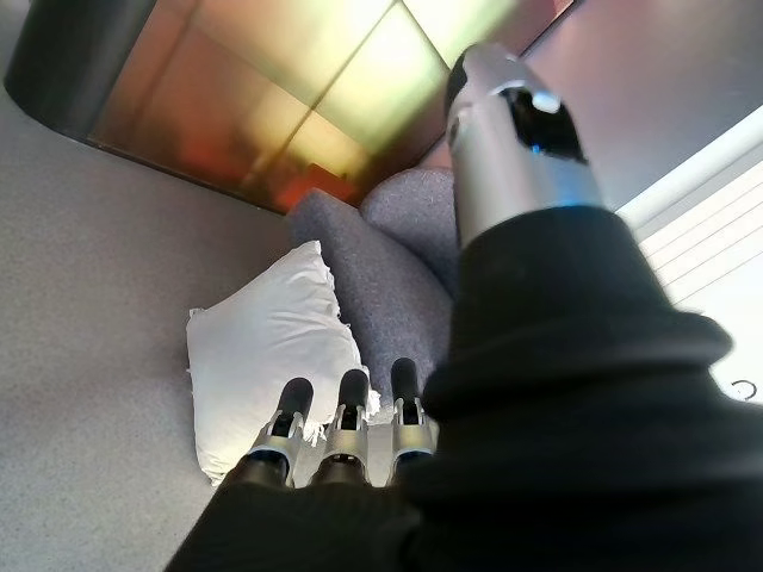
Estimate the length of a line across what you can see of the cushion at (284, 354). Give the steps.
Actual size ≈ 32.7 cm
Endpoints: (193, 391), (350, 328)
Size in pixels = √((350 - 193)² + (391 - 328)²) = 169 px
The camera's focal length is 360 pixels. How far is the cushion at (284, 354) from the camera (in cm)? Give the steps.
Distance from the camera = focal length · actual size / size in pixels = 360 · 32.7 / 169 = 69.7 cm
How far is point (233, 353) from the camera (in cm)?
68.0
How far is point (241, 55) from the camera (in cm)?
98.7
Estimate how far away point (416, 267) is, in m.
1.110
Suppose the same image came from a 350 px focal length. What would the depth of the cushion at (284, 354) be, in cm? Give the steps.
Distance from the camera = focal length · actual size / size in pixels = 350 · 32.7 / 169 = 67.7 cm
